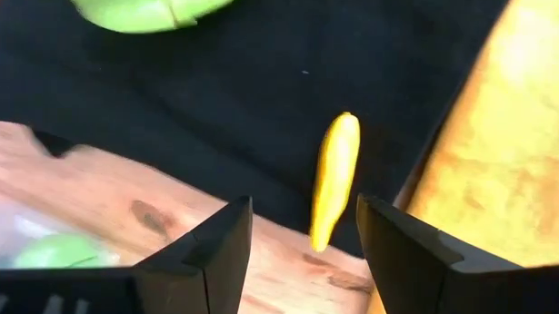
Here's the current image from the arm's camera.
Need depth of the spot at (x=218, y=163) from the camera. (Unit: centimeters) About 15.4 cm from the camera.
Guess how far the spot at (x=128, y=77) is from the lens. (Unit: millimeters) About 151 mm from the camera.
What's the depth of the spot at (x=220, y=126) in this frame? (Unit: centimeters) 15.1 cm, roughly.
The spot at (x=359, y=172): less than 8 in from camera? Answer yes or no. yes
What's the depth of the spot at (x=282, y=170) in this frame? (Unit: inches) Close to 5.9 in.
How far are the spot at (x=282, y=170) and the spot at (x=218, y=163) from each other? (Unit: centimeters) About 3.3 cm apart.
